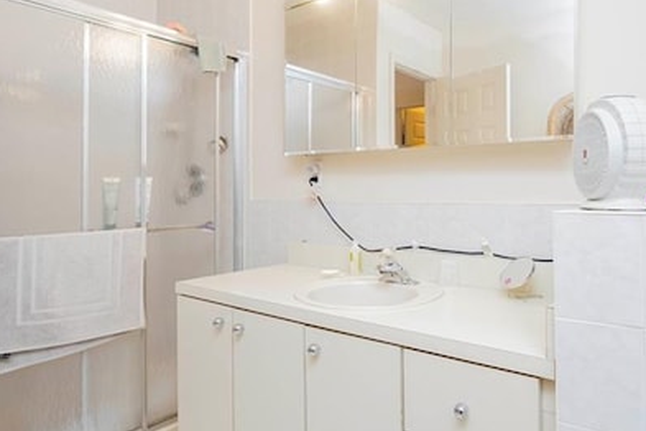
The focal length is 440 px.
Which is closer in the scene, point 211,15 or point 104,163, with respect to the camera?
point 104,163

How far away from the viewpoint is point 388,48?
5.54 ft

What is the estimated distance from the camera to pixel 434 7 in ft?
5.06

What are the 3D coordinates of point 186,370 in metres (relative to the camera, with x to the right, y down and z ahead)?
(-0.47, 0.55, 1.75)

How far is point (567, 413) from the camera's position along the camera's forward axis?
0.84 metres

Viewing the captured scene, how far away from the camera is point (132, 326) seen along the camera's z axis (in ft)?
6.50

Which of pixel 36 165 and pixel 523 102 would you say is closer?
pixel 523 102

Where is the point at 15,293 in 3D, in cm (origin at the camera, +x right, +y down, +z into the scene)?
(-102, 25, 172)

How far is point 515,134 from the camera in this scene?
1355 millimetres

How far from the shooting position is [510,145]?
4.66 feet

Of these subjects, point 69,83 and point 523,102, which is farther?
point 69,83

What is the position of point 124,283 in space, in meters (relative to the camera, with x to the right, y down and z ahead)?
(-0.77, 0.26, 1.95)

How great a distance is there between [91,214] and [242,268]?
0.75 metres

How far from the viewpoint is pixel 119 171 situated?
6.42 feet

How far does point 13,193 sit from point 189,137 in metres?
0.70

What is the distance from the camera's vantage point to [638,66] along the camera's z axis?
3.71ft

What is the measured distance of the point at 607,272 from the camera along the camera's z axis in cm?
79

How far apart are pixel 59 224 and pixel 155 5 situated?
1.71m

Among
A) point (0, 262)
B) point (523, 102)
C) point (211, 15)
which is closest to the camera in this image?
point (523, 102)

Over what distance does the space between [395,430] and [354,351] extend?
8.3 inches

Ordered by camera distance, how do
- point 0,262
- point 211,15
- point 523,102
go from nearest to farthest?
point 523,102 < point 0,262 < point 211,15

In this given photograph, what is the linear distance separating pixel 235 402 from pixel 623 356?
3.86ft

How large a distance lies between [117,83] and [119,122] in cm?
16
